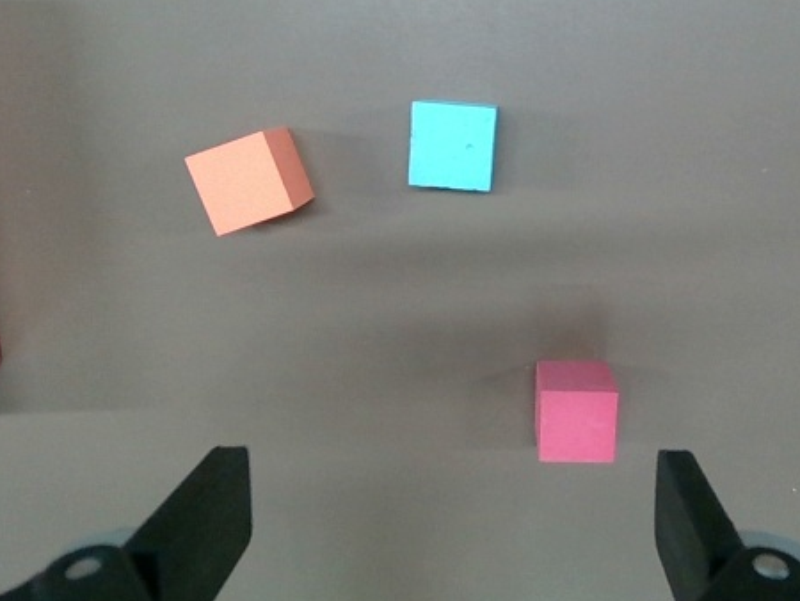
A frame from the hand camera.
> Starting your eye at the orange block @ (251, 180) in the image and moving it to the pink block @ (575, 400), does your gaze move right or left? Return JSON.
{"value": "right"}
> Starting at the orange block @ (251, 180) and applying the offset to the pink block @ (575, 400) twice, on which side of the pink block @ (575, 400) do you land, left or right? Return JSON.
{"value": "right"}
